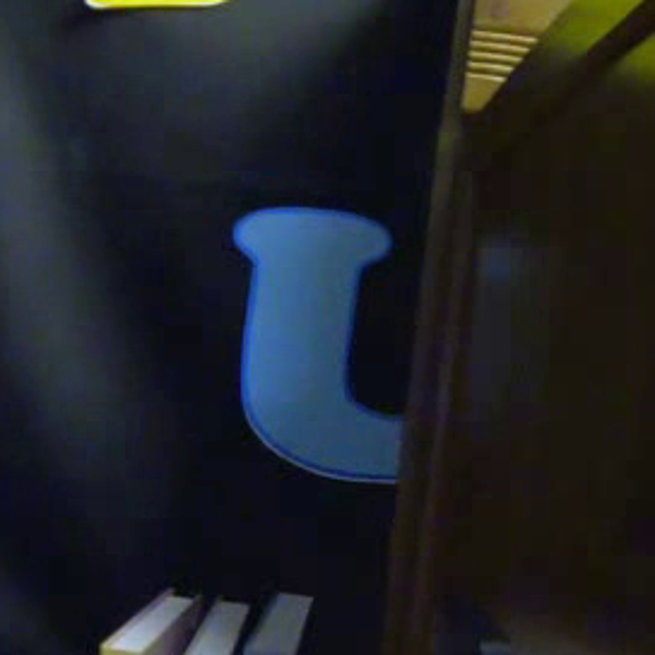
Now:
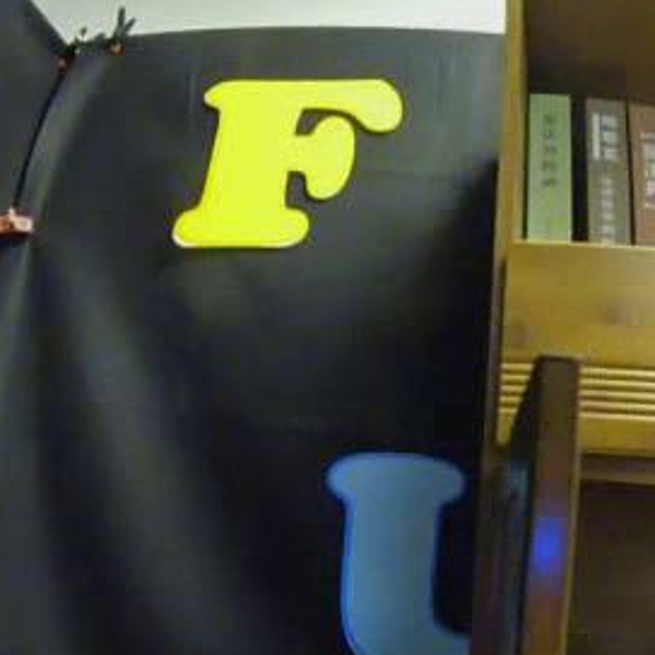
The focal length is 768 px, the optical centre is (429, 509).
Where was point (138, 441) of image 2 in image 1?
[22, 207]
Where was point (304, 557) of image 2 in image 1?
[202, 327]
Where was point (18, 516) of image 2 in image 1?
out of view
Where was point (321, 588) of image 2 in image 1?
[220, 362]
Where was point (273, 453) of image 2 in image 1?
[174, 212]
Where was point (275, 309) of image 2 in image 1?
[192, 71]
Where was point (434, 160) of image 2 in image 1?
out of view
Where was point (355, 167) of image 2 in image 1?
out of view
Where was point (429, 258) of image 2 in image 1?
[368, 25]
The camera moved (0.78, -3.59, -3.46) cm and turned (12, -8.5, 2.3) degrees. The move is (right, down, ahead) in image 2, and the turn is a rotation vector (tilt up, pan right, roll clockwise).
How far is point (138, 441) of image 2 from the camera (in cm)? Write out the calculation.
Same point in image 1: (22, 207)
Lens distortion: too large to triangulate
Depth by eye ~ 32.0 cm
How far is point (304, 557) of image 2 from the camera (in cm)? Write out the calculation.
Same point in image 1: (202, 327)
Lens distortion: too large to triangulate
Depth by eye ~ 31.7 cm
